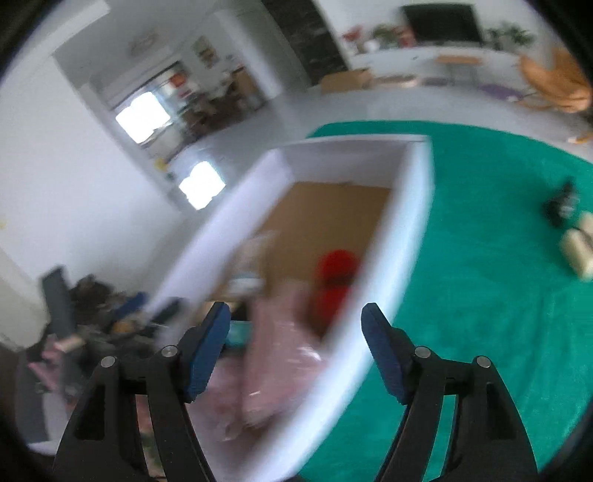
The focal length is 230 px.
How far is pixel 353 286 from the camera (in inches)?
10.83

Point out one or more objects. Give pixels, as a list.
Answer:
- cream roll (578,251)

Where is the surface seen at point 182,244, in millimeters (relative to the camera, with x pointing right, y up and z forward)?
(-1013, 17, 1925)

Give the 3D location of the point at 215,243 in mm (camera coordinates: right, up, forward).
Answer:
(-140, 6, 396)

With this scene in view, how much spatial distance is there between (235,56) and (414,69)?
3057 mm

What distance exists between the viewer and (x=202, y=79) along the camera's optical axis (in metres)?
3.647

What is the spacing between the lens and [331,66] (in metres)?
2.382

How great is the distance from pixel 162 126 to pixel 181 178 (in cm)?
185.2

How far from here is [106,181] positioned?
54.90 inches

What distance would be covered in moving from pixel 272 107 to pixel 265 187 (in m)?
3.578

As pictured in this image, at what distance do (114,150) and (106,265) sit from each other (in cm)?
102.2

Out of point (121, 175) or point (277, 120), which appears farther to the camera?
point (277, 120)

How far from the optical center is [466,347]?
17.5 centimetres

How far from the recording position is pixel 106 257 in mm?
1559

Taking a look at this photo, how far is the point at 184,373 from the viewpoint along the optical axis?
64 millimetres

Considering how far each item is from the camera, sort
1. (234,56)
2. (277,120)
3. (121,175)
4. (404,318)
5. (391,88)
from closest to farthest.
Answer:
(404,318), (121,175), (391,88), (277,120), (234,56)

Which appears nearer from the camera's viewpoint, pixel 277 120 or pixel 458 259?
pixel 458 259

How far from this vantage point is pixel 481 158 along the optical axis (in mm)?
296
